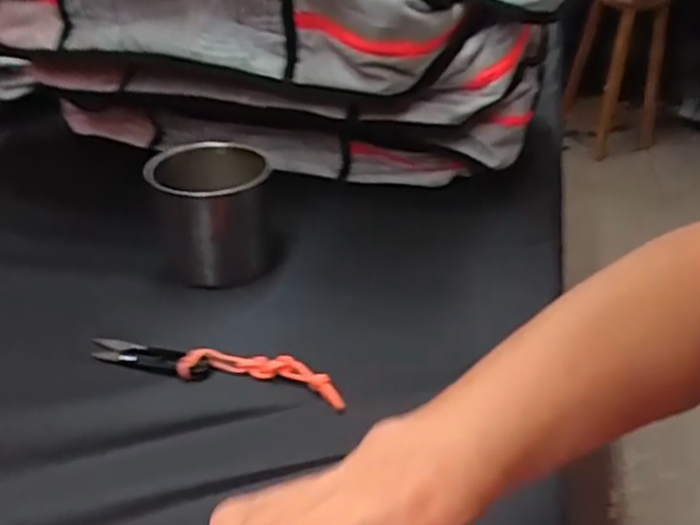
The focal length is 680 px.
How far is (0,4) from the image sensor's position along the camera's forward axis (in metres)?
0.669

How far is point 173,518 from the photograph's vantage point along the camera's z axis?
38.3 cm

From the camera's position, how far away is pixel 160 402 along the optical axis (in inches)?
18.35

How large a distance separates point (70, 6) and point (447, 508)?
2.035ft

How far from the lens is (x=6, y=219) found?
696 mm

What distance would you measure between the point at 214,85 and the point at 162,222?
150 mm

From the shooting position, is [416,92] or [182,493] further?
[416,92]

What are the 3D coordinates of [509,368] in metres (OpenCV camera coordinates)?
(0.073, 0.049, 0.306)

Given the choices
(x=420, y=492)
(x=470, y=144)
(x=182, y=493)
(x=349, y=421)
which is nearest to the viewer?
(x=420, y=492)

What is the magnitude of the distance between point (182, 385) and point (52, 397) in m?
0.089

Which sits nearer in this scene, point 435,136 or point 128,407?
point 128,407

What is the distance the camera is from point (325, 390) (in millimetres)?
463

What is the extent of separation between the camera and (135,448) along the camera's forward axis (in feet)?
1.414

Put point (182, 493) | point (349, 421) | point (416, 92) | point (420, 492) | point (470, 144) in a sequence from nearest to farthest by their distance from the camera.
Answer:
point (420, 492) → point (182, 493) → point (349, 421) → point (416, 92) → point (470, 144)

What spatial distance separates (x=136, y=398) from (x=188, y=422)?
0.049 meters

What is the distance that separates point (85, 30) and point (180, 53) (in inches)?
4.57

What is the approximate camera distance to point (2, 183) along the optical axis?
74.1 centimetres

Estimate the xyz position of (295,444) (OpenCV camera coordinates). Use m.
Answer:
(-0.035, 0.118, 0.433)

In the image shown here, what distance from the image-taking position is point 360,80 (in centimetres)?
58.9

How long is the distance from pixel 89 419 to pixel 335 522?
269mm

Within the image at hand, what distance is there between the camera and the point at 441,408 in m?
0.291

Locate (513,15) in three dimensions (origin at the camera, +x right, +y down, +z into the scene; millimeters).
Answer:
(146, -221, 615)

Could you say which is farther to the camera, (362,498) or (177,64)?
(177,64)
